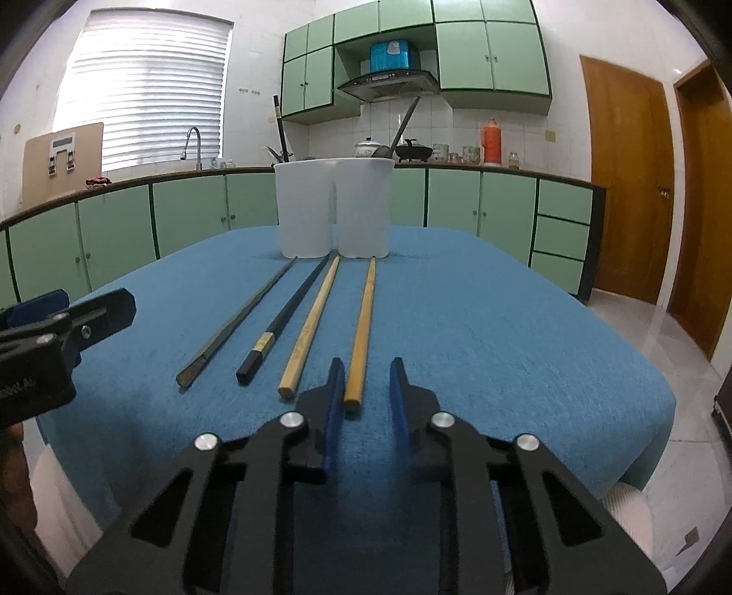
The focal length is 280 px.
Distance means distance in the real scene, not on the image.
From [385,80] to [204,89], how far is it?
142.3 centimetres

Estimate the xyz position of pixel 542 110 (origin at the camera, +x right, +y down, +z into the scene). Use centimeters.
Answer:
(127.5, -138.9, 140.6)

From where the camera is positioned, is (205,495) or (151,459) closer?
(205,495)

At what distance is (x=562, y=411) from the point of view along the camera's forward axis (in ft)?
0.335

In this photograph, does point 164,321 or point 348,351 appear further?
point 164,321

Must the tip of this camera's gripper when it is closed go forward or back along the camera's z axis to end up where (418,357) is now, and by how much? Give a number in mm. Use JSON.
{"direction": "forward", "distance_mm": 20}

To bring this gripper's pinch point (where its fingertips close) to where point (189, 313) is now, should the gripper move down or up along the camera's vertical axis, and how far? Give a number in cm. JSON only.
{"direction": "up", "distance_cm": 2.7}

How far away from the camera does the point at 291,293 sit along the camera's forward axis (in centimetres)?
23.3

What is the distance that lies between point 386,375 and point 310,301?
0.105m

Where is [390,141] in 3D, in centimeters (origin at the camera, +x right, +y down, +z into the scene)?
(20.0, -140.8, 221.3)

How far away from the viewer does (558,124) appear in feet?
4.829

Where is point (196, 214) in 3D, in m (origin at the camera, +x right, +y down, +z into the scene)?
(-0.960, -0.479, 1.312)

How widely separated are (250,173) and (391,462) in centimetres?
186.4

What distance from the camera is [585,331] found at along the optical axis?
17.2 centimetres

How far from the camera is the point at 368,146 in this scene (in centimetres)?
201.3

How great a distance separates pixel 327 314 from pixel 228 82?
2.571m

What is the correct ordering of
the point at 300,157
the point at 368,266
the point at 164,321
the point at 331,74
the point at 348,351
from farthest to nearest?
the point at 300,157 → the point at 331,74 → the point at 368,266 → the point at 164,321 → the point at 348,351

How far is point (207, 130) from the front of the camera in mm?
1626

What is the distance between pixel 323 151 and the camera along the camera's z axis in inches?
101.40

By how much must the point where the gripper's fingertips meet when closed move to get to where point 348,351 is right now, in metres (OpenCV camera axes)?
(-0.012, -0.008, 0.025)

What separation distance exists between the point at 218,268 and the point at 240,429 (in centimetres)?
26.2

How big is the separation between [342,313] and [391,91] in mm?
2446

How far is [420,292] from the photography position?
23.7cm

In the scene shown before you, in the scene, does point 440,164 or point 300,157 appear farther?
point 300,157

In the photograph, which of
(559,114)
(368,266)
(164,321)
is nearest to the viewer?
(164,321)

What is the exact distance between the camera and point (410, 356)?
0.492ft

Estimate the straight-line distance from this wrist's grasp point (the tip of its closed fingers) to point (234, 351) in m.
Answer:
0.081
